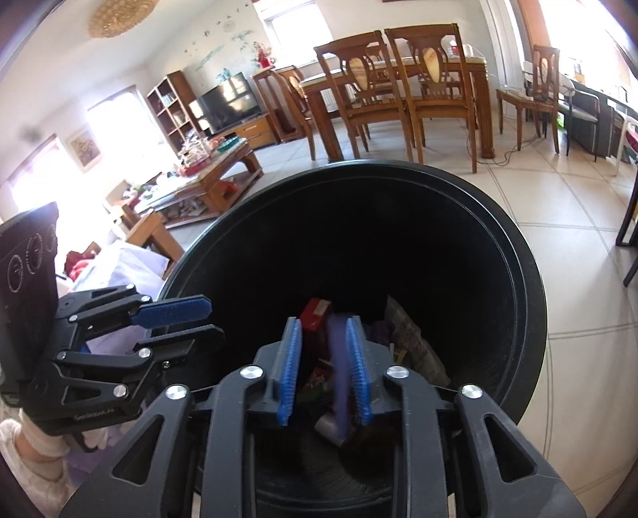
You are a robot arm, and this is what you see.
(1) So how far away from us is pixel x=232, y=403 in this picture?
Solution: about 0.2 feet
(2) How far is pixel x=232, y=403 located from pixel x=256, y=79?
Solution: about 11.1 feet
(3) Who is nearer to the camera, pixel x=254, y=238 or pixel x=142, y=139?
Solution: pixel x=254, y=238
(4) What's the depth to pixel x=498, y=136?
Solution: about 5.0 feet
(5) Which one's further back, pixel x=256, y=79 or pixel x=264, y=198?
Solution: pixel x=256, y=79
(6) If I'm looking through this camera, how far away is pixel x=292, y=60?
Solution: about 7.9 feet
